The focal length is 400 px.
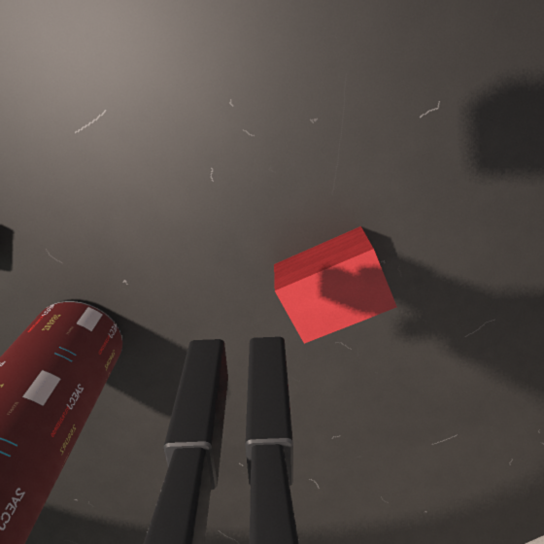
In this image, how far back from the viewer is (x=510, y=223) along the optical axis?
22.1 centimetres

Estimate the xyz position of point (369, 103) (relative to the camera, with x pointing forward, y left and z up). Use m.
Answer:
(0.192, -0.047, 0.081)

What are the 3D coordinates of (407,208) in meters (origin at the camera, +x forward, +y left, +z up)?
(0.217, -0.073, 0.034)

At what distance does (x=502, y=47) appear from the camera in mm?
182

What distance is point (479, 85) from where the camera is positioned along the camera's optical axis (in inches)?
7.43

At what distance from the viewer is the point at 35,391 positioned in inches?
7.02

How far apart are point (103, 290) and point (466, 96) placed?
8.66 inches

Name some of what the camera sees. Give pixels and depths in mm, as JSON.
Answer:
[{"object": "block", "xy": [332, 286], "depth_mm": 204}, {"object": "can", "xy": [48, 404], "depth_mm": 178}]

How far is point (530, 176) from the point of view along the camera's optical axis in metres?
0.209

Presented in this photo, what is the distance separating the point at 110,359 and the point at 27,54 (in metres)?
0.157

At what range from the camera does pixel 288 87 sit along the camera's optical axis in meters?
0.189

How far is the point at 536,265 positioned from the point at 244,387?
7.71 inches

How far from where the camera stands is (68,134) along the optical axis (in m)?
0.197

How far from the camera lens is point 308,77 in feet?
0.612

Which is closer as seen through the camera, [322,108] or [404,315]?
[322,108]

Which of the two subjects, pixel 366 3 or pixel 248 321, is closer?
pixel 366 3

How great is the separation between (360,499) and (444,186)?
0.871 feet

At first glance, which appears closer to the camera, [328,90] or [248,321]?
[328,90]
